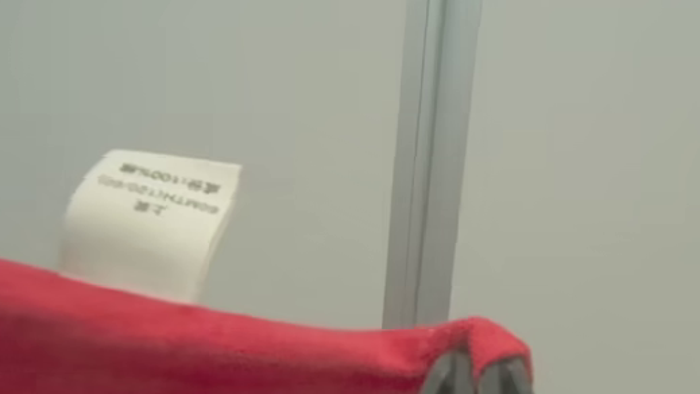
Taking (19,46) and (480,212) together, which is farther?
(19,46)

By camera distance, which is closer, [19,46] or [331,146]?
[331,146]

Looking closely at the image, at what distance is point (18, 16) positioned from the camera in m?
0.75

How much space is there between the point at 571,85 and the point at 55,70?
19.94 inches

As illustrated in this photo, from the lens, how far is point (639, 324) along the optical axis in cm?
46.0

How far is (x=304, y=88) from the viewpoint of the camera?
613 millimetres

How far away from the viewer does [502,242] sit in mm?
519

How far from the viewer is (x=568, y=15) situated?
49.7cm

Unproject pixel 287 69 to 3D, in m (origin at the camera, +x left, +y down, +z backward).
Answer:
(0.051, -0.107, -0.619)

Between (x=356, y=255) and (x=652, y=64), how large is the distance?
0.29 m

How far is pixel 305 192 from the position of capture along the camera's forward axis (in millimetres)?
615

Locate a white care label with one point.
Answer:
(150, 220)

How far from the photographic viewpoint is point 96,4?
70.7 centimetres

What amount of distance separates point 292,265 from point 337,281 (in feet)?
0.16

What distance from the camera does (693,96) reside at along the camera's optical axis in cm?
44.9

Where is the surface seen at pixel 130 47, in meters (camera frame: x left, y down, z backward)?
(0.200, -0.134, -0.692)

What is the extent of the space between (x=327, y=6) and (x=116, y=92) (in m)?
0.23
